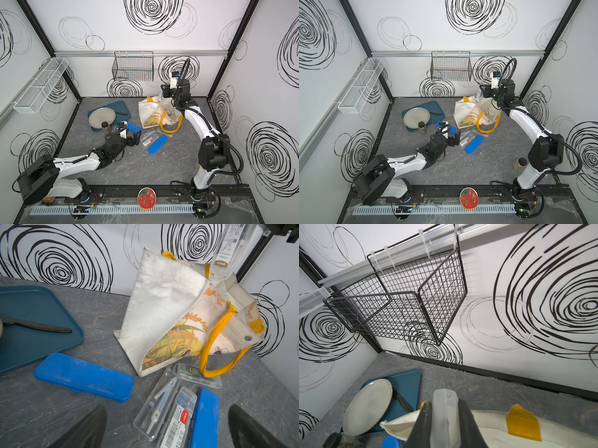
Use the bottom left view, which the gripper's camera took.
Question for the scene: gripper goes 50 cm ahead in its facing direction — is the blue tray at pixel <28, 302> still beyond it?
No

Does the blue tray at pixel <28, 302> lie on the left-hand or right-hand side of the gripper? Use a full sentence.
To line up with the blue tray at pixel <28, 302>, the gripper must shift left.

